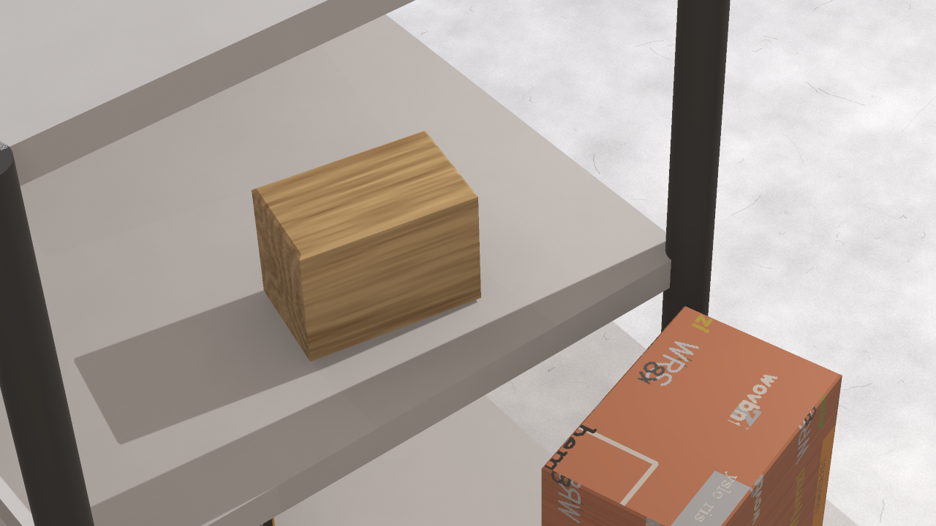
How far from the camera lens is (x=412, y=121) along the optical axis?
0.845 meters

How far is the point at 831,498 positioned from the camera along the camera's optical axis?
95.0cm

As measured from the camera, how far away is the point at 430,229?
28.94 inches

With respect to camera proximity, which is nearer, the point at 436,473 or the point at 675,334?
the point at 675,334

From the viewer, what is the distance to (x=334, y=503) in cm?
93.7

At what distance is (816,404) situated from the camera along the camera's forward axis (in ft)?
2.442

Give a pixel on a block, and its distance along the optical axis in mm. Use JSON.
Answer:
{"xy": [368, 244], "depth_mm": 726}

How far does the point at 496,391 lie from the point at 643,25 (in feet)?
0.963

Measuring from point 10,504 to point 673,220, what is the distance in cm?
25.0

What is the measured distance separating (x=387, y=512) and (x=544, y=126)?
287 mm

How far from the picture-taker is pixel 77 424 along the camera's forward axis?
0.731 meters

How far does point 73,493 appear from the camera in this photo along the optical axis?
0.634 meters

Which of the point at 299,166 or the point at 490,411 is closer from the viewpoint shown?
the point at 299,166

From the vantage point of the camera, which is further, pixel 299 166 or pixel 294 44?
pixel 299 166

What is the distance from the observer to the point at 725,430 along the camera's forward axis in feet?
2.415

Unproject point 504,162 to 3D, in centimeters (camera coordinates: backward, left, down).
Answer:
(-82.5, -1.4, -3.8)

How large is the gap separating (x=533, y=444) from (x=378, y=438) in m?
0.239

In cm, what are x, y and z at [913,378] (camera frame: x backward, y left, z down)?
(-100.2, -20.6, 5.4)
